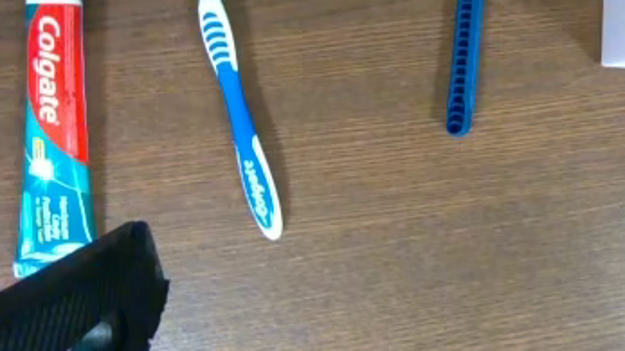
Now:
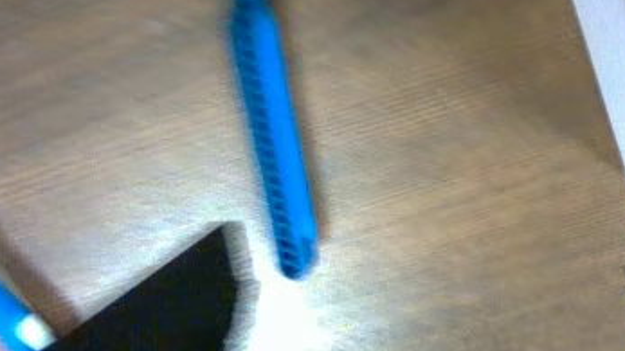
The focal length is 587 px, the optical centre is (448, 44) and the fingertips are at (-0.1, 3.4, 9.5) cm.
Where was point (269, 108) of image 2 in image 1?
[472, 14]
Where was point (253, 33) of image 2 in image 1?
out of view
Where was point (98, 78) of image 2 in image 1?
out of view
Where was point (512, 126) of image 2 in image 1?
[604, 67]
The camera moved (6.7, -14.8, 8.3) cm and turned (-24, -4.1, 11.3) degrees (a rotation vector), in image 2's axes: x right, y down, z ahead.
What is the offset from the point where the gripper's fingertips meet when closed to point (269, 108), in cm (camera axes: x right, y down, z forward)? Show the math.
Same point in image 1: (472, 14)
Lens distortion: small
Without the rotation = (472, 14) rotated by (24, 4.1, -11.3) degrees = (486, -263)
Disparity in y = -263 - 108 = -371 px
Pixels from centre = -263 - 44 = -307 px
Depth = (focal length × move down - pixels from centre × move ahead) / disparity = (587 × (-14.8) - (-307) × 8.3) / (-371) = (-8687.6 - (-2548.1)) / (-371) = -6139.5 / (-371) = 16.5 cm
Right of the camera = (x - centre x) × depth / focal length = (269 - 448) × 16.5 / 587 = -5.0 cm
Down from the camera = (y - centre y) × depth / focal length = (108 - 44) × 16.5 / 587 = 1.8 cm
Offset = (right, down, depth) - fingertips = (-5.0, 1.8, 16.5) - (-0.1, 3.4, 9.5) = (-4.9, -1.6, 7.0) cm
Between the fingers? no
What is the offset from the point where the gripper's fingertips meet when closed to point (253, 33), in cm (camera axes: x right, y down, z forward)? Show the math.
Same point in image 1: out of view, so can't triangulate
Estimated depth ≈ 16.3 cm
Right of the camera = (x - centre x) × depth / focal length = (253 - 448) × 16.3 / 587 = -5.4 cm
Down from the camera = (y - centre y) × depth / focal length = (33 - 44) × 16.3 / 587 = -0.3 cm
Offset = (right, down, depth) - fingertips = (-5.4, -0.3, 16.3) - (-0.1, 3.4, 9.5) = (-5.3, -3.7, 6.8) cm
Between the fingers? no
